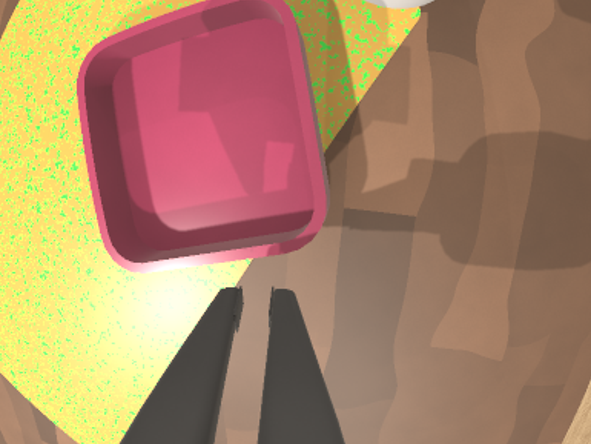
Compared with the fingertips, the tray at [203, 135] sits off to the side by 2.9 cm to the left.
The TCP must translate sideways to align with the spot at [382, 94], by 4.8 cm to the right.
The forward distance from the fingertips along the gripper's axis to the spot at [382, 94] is 6.3 cm.
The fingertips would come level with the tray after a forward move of 6.1 cm.
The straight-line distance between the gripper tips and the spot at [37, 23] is 20.4 cm.
